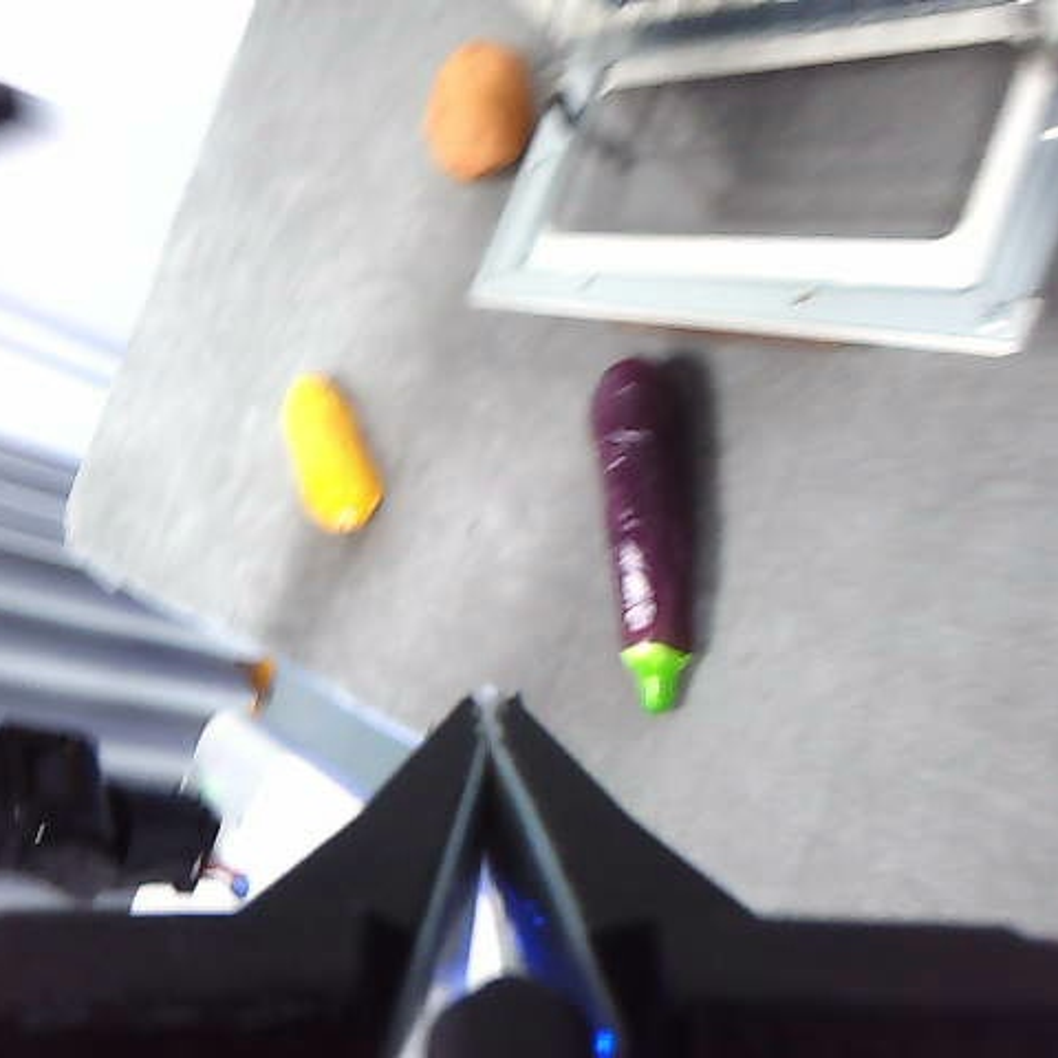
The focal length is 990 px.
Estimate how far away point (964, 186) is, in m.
0.426
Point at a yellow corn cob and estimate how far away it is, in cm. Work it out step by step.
Location: (336, 472)
Edge pixels: (294, 467), (361, 439)
Span in pixels = √((361 − 294)² + (467 − 439)²) = 73 px
Actual span ≈ 4.6 cm
Depth = focal length × actual span ÷ span in pixels = 990 × 4.6 ÷ 73 = 62.4 cm
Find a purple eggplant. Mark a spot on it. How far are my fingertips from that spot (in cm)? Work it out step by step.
Where the fingertips would meet: pixel (497, 717), depth ≈ 13.4 cm
Purple eggplant: pixel (640, 430), depth ≈ 46.0 cm
Ahead = object depth − fingertip depth = 46.0 − 13.4 = 32.6 cm
Right of the fingertips ≈ 6.6 cm
Down from the fingertips ≈ -7.0 cm
Distance = √(ahead² + right² + down²) = √(32.6² + 6.6² + (-7.0)²) = 34.0 cm
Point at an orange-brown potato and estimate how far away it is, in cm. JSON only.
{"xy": [477, 109], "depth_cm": 58.8}
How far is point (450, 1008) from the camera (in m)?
0.075
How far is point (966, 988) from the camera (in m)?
0.054
